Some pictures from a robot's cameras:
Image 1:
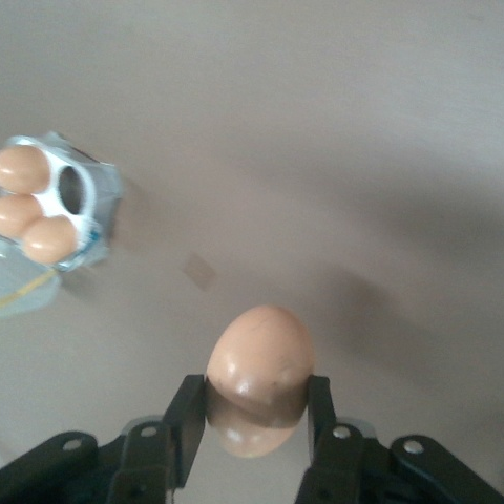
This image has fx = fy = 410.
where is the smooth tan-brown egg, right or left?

left

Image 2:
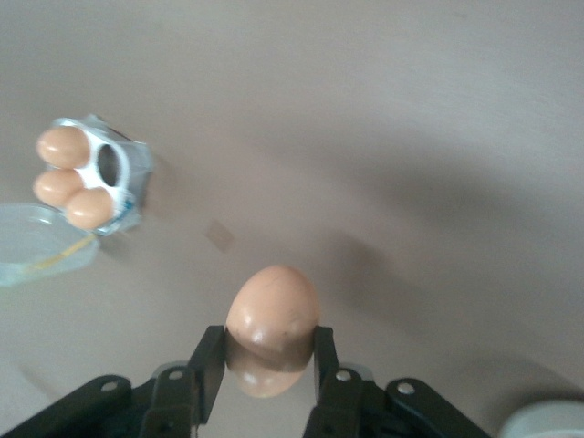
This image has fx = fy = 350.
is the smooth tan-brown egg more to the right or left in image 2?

left

